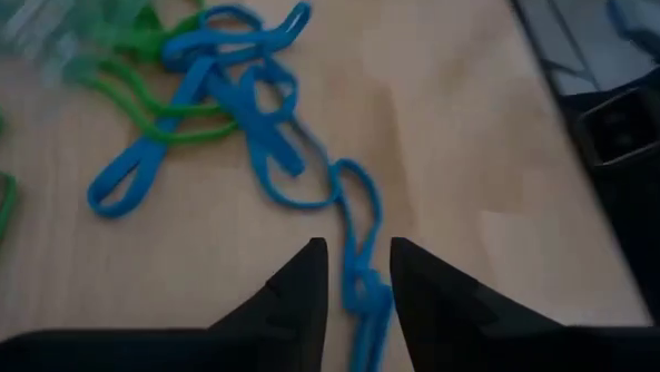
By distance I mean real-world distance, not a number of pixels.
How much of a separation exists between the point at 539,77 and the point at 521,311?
0.293m

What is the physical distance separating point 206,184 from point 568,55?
0.346m

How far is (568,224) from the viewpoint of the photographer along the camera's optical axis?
8.90 inches

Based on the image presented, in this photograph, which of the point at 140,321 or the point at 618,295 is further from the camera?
the point at 618,295

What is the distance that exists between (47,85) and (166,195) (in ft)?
0.200

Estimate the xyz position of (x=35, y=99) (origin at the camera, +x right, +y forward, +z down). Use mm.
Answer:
(-107, 130, -31)

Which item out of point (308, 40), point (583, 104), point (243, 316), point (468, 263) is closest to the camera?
point (243, 316)

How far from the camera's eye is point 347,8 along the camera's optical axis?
23.0 centimetres

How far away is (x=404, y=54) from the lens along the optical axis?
233mm

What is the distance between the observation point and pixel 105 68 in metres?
0.146

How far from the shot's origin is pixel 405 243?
10.1cm

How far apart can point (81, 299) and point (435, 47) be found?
0.245 meters

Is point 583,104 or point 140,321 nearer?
point 140,321

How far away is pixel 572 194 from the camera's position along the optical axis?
24.2 cm

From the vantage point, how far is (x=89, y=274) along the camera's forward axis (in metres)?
0.113

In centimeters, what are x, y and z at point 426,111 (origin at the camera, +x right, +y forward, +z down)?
(5.8, 21.7, -4.4)

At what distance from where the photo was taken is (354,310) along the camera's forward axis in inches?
5.61

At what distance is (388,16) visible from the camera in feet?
0.806

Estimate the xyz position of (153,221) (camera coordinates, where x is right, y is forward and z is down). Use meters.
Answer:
(-0.063, 0.128, 0.013)

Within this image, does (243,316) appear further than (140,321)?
No

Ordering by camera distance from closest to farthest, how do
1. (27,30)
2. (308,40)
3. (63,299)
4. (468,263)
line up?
(63,299)
(27,30)
(468,263)
(308,40)

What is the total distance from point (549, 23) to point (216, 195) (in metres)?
0.363

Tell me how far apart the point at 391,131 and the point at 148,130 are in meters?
0.119
